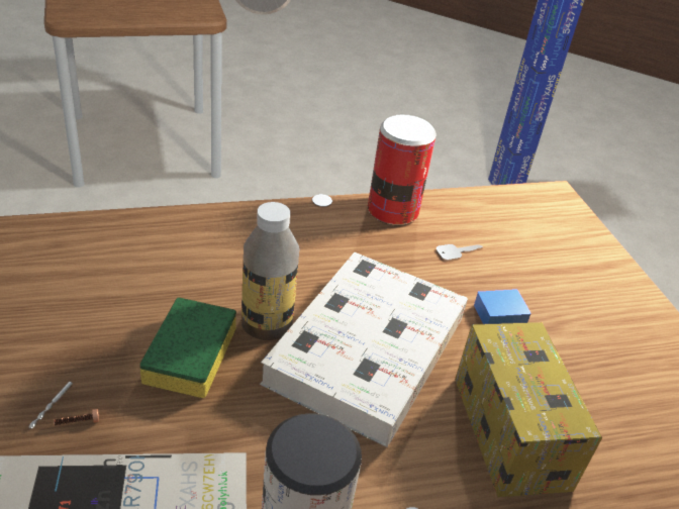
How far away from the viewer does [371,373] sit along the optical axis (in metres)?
0.683

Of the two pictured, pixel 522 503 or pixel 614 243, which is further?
pixel 614 243

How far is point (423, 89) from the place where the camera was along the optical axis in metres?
2.691

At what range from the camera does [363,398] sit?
65.9 cm

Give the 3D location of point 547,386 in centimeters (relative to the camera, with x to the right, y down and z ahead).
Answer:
(17.6, 11.2, 63.3)

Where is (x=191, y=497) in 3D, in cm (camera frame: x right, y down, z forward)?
(-11.9, 19.5, 58.7)

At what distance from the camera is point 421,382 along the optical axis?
0.702 metres

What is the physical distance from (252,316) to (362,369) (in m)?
0.124

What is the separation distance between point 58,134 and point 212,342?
1732 millimetres

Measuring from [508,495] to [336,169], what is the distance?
165.5 cm

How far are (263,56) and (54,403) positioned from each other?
2298 mm

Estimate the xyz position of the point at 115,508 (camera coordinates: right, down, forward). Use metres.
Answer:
(-0.175, 0.199, 0.572)

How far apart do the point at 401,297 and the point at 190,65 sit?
2.110 meters

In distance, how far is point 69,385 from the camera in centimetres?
66.8

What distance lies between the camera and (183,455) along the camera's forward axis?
0.616 meters

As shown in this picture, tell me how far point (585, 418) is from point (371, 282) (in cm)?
26.2

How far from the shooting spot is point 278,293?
0.706 m

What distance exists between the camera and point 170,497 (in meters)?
0.585

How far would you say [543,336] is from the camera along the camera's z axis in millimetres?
680
